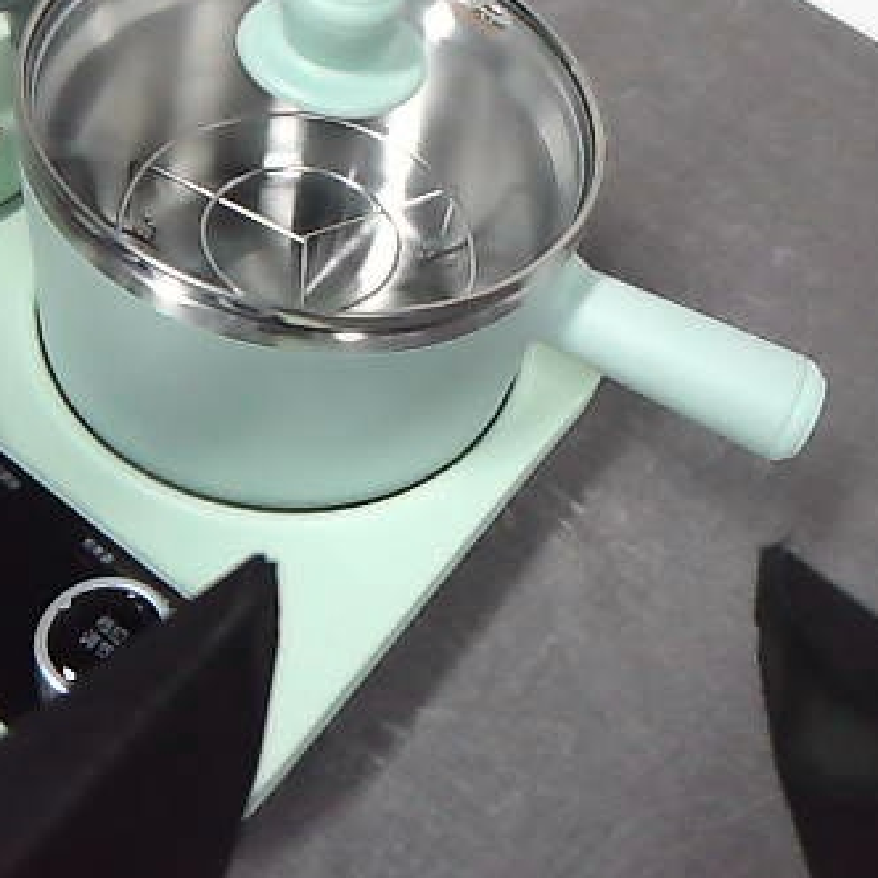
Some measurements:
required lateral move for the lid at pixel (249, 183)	Left
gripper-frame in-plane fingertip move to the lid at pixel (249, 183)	Left 8.4 cm, down 2.8 cm
